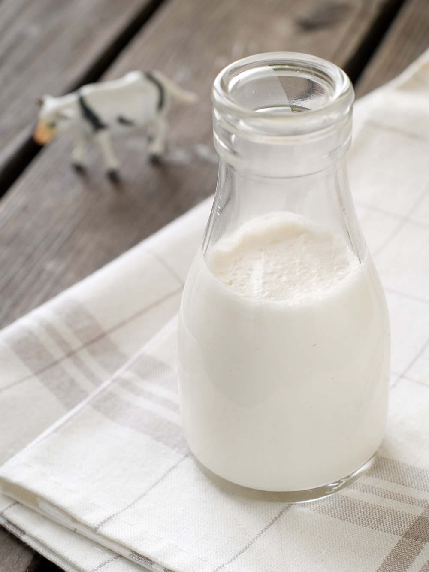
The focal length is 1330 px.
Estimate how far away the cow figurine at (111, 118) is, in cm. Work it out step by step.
Edges: (35, 139), (196, 95)
Actual size ≈ 7.9 cm
Size in the image = sqrt((196 - 35)^2 + (139 - 95)^2) = 167 px
Distance from the camera = focal length * actual size / size in the image = 1330 * 7.9 / 167 = 62.9 cm
